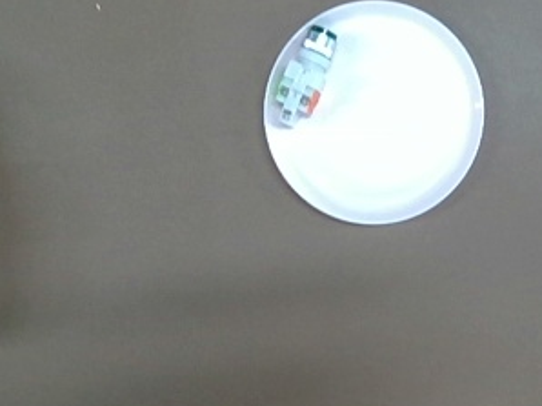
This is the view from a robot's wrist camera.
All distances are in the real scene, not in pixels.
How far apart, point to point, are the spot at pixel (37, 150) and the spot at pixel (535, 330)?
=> The spot at pixel (535, 330) lies at a distance from the spot at pixel (37, 150) of about 470 mm.
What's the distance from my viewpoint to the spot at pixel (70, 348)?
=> Seen from the camera, the spot at pixel (70, 348) lies at a depth of 665 mm.
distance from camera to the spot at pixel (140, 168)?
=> Seen from the camera, the spot at pixel (140, 168) lies at a depth of 644 mm.
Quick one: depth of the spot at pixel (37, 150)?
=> From where the picture was taken, the spot at pixel (37, 150) is about 658 mm away.
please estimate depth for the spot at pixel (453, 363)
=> In this image, the depth of the spot at pixel (453, 363) is roughly 611 mm.
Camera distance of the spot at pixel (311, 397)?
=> Looking through the camera, the spot at pixel (311, 397) is about 633 mm away.
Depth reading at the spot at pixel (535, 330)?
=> The distance between the lens and the spot at pixel (535, 330) is 597 mm.
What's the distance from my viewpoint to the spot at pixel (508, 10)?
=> The spot at pixel (508, 10) appears at a camera distance of 586 mm.
